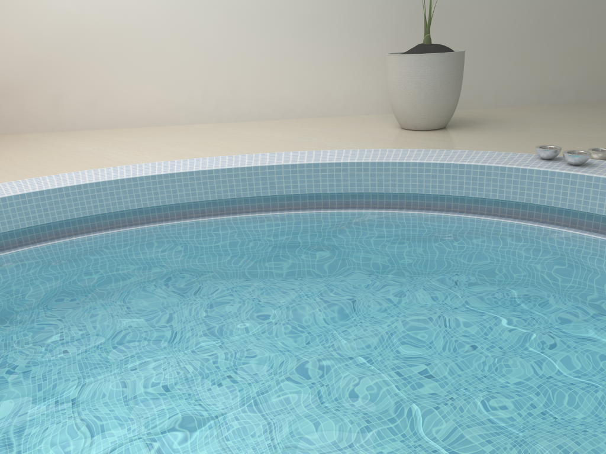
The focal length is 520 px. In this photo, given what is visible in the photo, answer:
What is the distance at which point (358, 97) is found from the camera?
5.53 metres

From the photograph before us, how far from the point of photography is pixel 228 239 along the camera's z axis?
3.05 meters

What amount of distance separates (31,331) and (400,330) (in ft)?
4.95

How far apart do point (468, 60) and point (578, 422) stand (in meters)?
4.61

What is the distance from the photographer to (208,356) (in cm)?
194

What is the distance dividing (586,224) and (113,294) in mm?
2522

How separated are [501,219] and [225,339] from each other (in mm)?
1892

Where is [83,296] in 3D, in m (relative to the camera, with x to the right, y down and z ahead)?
(-1.03, 0.33, 2.45)

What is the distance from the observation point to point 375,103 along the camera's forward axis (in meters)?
5.56

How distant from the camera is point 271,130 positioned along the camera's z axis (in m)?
5.00

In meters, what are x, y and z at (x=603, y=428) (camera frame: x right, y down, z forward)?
(0.86, 0.57, 1.49)

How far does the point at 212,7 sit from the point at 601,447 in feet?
16.4

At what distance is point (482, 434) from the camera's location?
1495 millimetres

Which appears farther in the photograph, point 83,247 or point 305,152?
point 305,152

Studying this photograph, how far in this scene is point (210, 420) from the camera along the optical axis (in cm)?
161

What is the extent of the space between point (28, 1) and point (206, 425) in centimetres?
514

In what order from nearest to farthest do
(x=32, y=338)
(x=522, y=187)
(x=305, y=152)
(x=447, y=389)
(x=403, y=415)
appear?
1. (x=403, y=415)
2. (x=447, y=389)
3. (x=32, y=338)
4. (x=522, y=187)
5. (x=305, y=152)

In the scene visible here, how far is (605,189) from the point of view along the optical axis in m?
2.70

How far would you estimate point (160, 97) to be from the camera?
216 inches

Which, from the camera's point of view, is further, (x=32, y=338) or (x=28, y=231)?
(x=28, y=231)

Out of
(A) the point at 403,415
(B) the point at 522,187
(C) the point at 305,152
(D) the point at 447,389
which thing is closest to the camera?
(A) the point at 403,415

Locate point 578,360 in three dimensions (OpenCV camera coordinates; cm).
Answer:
(94, 46, 180)
